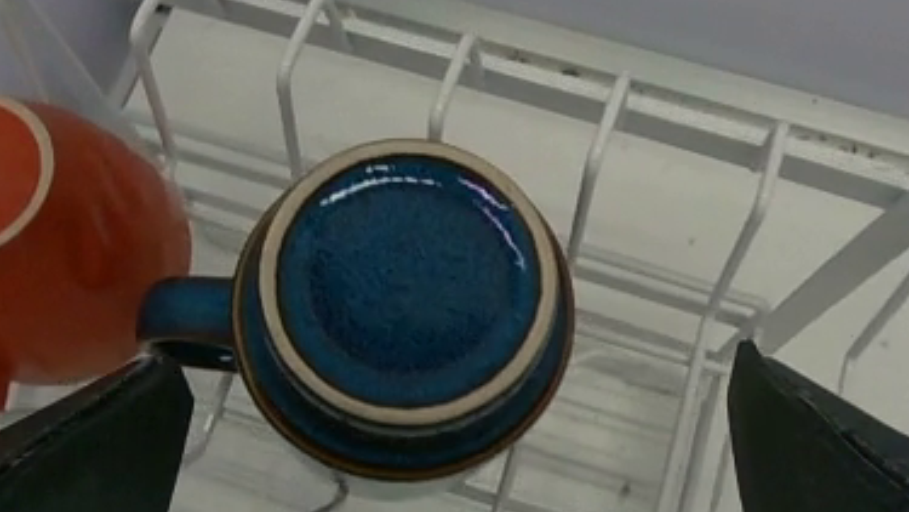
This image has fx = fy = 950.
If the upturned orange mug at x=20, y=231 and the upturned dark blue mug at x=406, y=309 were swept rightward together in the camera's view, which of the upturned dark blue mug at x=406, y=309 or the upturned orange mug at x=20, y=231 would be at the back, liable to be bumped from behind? the upturned orange mug
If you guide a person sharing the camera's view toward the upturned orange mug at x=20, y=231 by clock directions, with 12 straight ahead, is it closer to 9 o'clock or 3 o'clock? 9 o'clock
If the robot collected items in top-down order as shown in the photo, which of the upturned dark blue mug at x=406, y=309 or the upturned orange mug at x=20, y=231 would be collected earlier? the upturned orange mug
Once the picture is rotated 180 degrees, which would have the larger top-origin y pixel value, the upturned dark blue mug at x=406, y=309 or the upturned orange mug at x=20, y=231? the upturned orange mug
